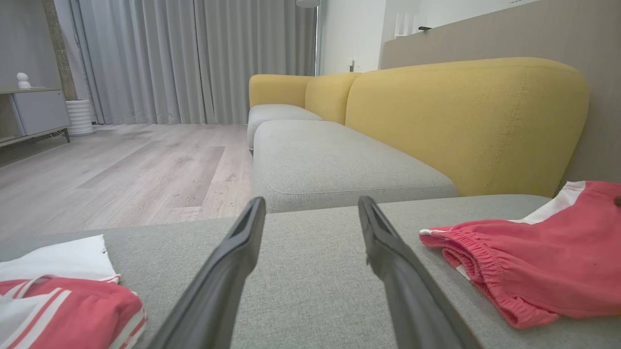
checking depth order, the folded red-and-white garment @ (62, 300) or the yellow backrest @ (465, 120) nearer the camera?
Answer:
The folded red-and-white garment
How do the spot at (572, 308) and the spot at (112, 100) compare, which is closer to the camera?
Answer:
The spot at (572, 308)
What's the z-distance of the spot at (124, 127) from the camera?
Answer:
2.82 m
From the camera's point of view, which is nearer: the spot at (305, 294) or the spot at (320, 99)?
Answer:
The spot at (305, 294)
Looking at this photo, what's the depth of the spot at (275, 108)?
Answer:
2.17 m
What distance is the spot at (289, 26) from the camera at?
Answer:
3.16 m
